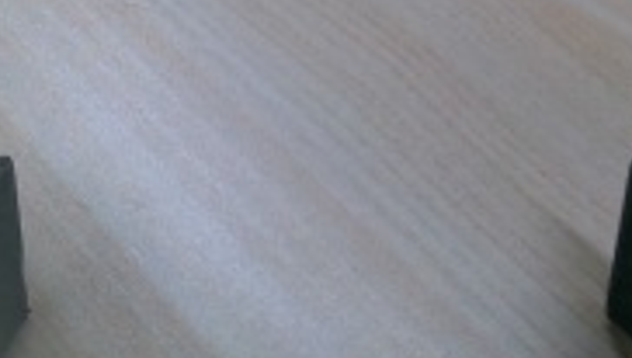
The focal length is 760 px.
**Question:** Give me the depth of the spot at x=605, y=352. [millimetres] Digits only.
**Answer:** 105

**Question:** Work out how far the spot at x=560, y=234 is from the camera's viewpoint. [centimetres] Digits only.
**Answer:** 11.2

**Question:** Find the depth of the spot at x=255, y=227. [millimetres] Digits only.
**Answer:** 109

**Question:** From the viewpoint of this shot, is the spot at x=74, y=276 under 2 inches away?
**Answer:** No

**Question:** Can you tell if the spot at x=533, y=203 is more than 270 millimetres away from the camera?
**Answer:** No

